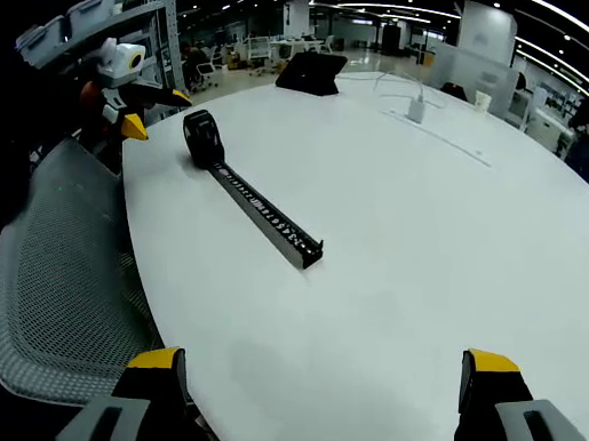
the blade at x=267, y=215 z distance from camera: 10.3 inches.
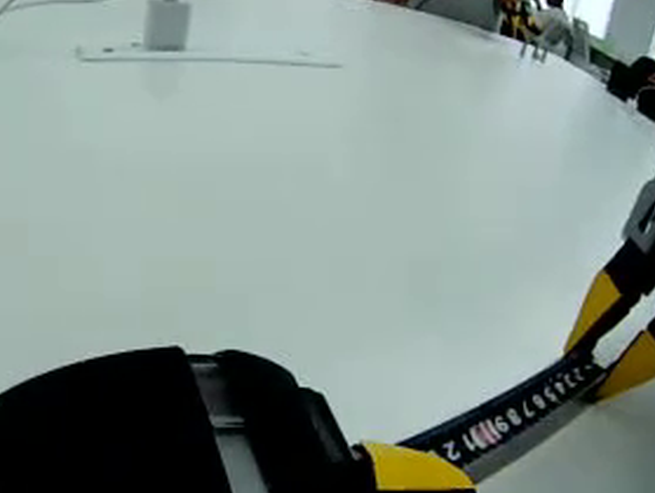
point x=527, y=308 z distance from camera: 11.3 inches.
